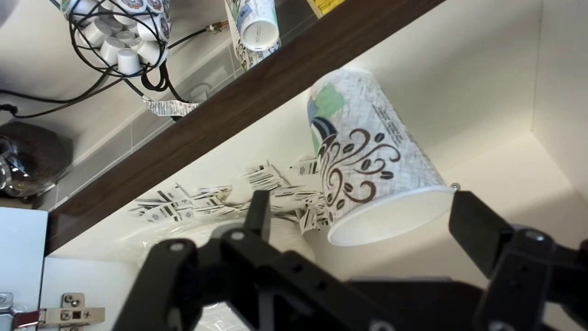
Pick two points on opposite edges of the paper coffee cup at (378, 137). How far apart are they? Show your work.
Actual span ≈ 12.3 cm
Edges: (368, 72), (394, 236)
Span in pixels = sqrt((394 - 368)^2 + (236 - 72)^2) = 166 px
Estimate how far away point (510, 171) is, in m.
0.446
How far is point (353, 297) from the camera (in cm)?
7.8
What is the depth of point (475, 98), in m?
0.337
